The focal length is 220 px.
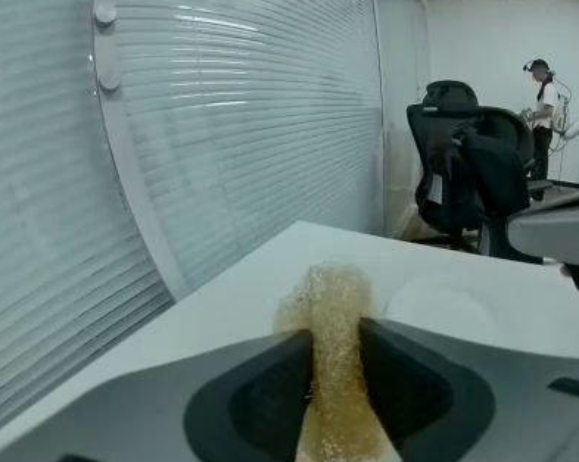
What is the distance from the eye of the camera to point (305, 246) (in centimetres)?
41.9

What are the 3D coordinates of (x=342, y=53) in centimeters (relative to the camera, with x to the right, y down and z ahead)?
(16.7, -63.1, 62.7)

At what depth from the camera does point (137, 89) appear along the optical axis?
0.274m

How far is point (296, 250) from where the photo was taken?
0.410 meters

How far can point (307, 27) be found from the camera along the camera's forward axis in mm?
479

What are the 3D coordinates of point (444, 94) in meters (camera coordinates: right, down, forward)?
(0.689, -0.623, 0.741)

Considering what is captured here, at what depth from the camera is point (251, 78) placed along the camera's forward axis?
1.368 ft

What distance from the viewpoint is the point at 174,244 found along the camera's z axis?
15.48 inches

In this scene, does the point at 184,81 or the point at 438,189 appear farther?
the point at 438,189

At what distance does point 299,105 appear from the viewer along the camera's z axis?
1.791ft

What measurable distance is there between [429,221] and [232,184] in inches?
44.58

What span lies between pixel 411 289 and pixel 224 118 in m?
0.442

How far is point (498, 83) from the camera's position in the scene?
65.33 inches

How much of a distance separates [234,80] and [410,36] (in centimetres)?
181.2

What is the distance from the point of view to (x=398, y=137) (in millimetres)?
1224

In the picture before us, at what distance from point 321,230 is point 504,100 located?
10.892 ft

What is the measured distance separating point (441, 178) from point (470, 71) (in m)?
2.477

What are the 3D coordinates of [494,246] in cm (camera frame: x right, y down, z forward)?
(74.8, 7.6, 61.1)

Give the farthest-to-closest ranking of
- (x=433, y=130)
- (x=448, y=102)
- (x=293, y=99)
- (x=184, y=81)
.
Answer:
1. (x=433, y=130)
2. (x=448, y=102)
3. (x=293, y=99)
4. (x=184, y=81)

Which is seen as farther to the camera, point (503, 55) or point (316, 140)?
point (503, 55)

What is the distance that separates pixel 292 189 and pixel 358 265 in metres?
0.332

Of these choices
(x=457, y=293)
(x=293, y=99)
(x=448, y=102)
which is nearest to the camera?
(x=457, y=293)

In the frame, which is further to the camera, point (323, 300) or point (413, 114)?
point (413, 114)
